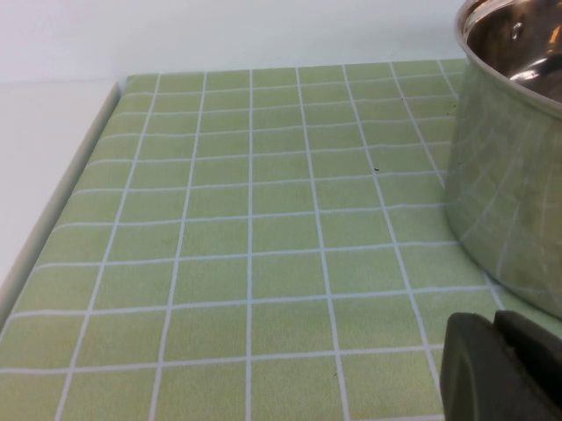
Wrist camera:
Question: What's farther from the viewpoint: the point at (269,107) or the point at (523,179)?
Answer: point at (269,107)

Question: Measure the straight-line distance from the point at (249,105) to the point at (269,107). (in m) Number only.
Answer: 0.020

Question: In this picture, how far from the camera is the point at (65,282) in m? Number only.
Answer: 0.356

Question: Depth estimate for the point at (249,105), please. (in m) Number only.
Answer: 0.530

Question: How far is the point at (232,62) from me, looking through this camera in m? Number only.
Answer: 0.583

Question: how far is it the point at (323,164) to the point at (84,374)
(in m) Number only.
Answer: 0.245

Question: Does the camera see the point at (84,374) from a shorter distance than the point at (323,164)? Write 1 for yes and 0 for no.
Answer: 1

